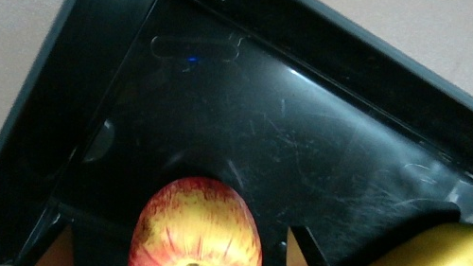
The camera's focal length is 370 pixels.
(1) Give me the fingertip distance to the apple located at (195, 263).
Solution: ~0.010 meters.
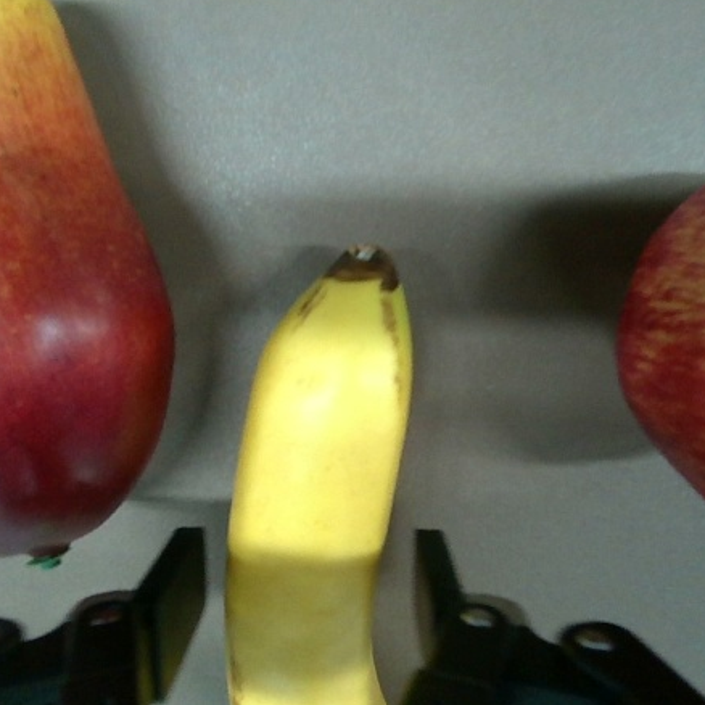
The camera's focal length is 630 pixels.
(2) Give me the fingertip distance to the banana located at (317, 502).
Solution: ~0.049 meters.
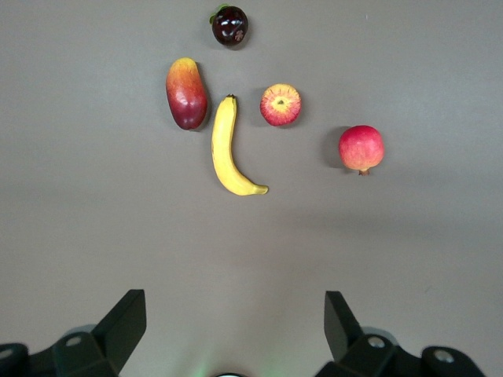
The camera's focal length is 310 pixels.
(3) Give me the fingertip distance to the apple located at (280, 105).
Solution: ~0.394 meters.
